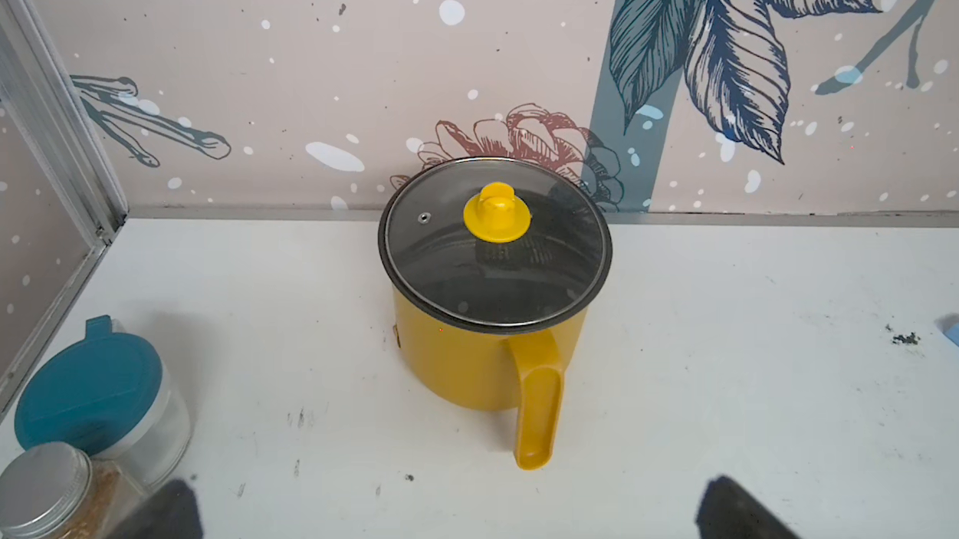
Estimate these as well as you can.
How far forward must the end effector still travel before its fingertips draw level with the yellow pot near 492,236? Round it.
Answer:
The forward offset of the yellow pot near 492,236 from the gripper's fingertips along the gripper's pointing direction is 25 centimetres.
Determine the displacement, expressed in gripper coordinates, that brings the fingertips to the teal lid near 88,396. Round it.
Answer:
The fingertips will meet the teal lid near 88,396 after a gripper-frame move of 23 centimetres left, 16 centimetres down and 18 centimetres forward.
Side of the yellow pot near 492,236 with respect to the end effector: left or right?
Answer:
Compared with the jaws, the yellow pot near 492,236 is off to the right.
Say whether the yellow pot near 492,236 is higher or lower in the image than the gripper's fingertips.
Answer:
The yellow pot near 492,236 is higher in the image.
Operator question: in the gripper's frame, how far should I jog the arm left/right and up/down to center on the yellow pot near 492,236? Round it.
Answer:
Aligning the claw with the yellow pot near 492,236 in gripper coordinates takes 3 centimetres right and 9 centimetres down.
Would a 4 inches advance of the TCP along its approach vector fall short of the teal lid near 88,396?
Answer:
Yes.
